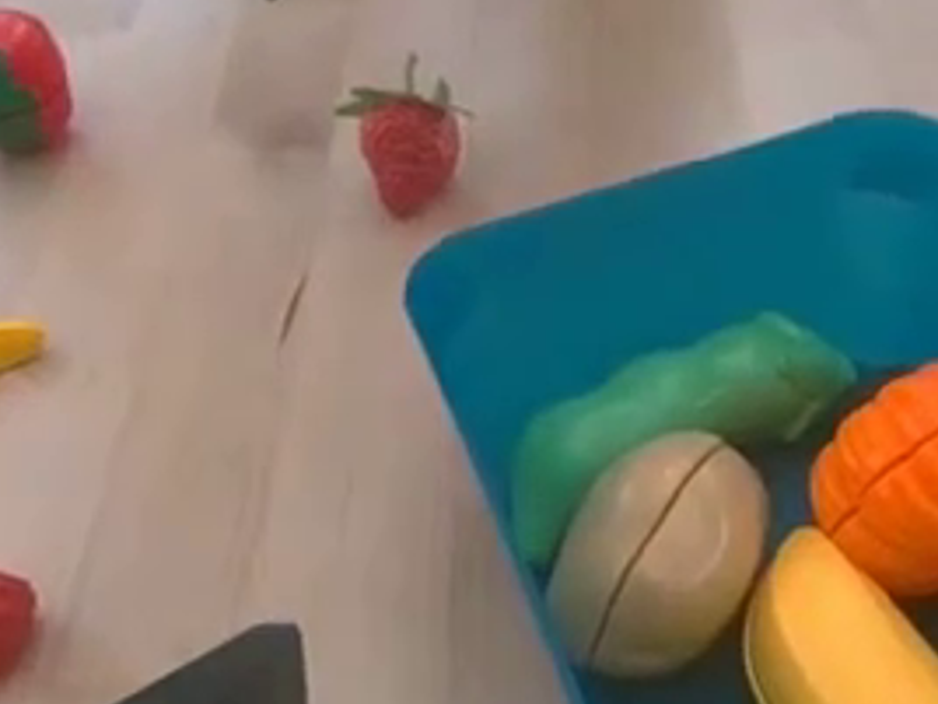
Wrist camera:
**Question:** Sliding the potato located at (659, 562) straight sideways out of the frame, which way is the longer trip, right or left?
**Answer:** Left

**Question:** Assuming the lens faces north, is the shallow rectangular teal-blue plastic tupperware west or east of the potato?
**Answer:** East

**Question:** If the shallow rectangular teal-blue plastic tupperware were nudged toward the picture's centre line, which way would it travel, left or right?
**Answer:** Left

